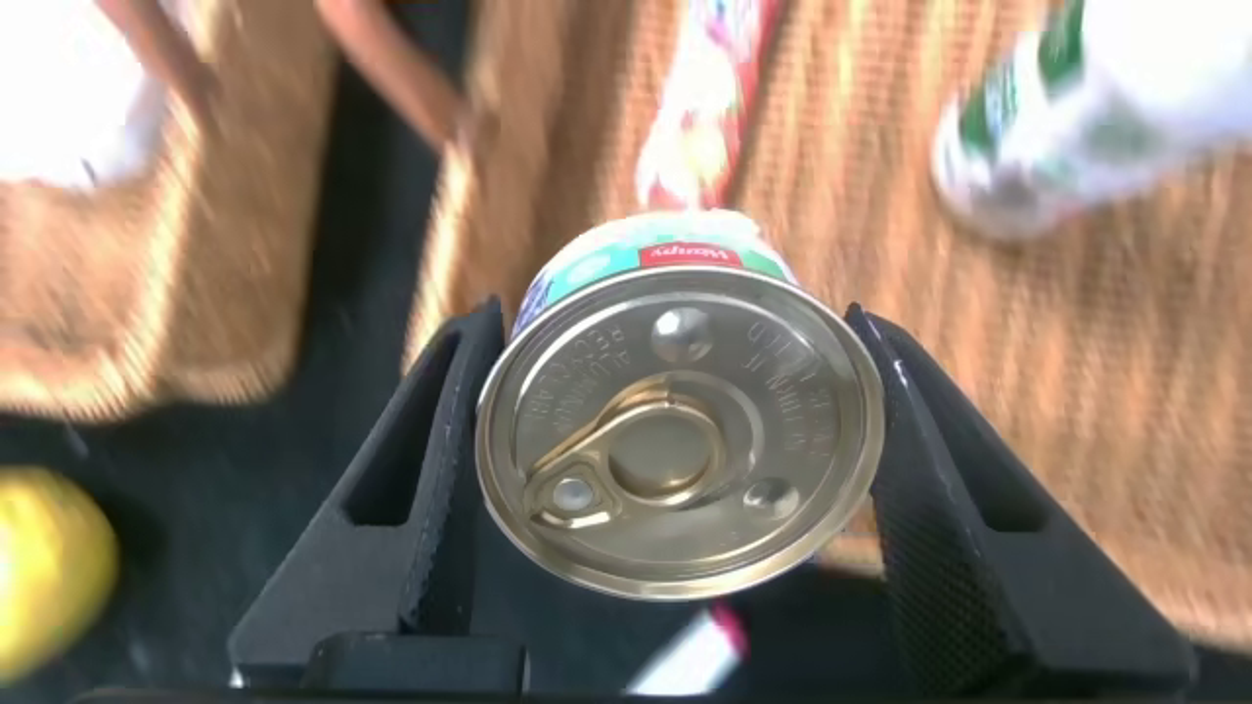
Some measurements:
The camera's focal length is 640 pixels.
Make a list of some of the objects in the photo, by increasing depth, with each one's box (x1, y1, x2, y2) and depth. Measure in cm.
1. white green bottle: [931, 0, 1252, 239]; 13.8 cm
2. brown wooden stick: [317, 0, 464, 151]; 15.0 cm
3. brown wooden stick: [96, 0, 213, 121]; 15.1 cm
4. woven wicker basket: [0, 0, 333, 420]; 18.8 cm
5. red white snack packet: [636, 0, 782, 209]; 21.3 cm
6. woven wicker basket: [409, 0, 1252, 649]; 21.7 cm
7. yellow ball: [0, 467, 117, 684]; 21.9 cm

